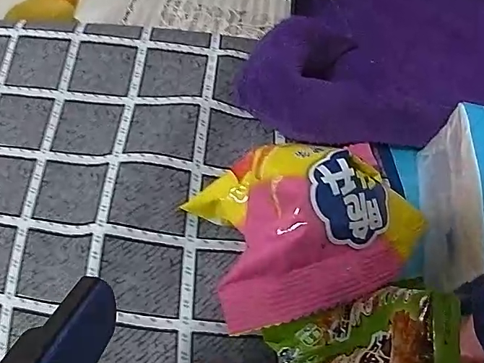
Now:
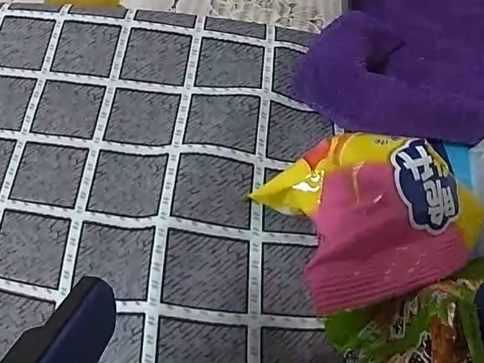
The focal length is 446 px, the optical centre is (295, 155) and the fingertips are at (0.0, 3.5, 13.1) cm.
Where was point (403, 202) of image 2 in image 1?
[319, 218]
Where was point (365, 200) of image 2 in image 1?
[285, 214]
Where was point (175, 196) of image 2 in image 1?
[113, 203]
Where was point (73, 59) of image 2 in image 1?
[26, 73]
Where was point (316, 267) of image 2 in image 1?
[230, 284]
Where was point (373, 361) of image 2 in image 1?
[312, 361]
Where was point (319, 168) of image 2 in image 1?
[245, 181]
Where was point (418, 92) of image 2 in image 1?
[369, 94]
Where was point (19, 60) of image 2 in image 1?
out of view
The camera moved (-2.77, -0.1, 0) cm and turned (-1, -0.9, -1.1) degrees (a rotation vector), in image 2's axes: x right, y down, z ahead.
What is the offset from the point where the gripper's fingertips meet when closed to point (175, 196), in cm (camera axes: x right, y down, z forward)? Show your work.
Match in image 1: (113, 203)
Lens distortion: too large to triangulate
Estimated depth ≈ 19.7 cm
Right of the camera = (x - centre x) × depth / focal length = (175 - 295) × 19.7 / 446 = -5.3 cm
Down from the camera = (y - centre y) × depth / focal length = (196 - 155) × 19.7 / 446 = 1.8 cm
Offset = (right, down, depth) - fingertips = (-5.3, 1.8, 19.7) - (0.0, 3.5, 13.1) = (-5.3, -1.7, 6.6) cm
Would the fingertips close on that exact spot? no
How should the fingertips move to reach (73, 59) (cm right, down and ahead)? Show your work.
Match in image 1: (26, 73)
Lens distortion: too large to triangulate
Estimated depth ≈ 22.5 cm
Right of the camera ≈ -12.5 cm
Down from the camera ≈ -5.4 cm
Offset = (right, down, depth) - fingertips = (-12.5, -5.4, 22.5) - (0.0, 3.5, 13.1) = (-12.5, -8.9, 9.4) cm
Would the fingertips close on that exact spot? no
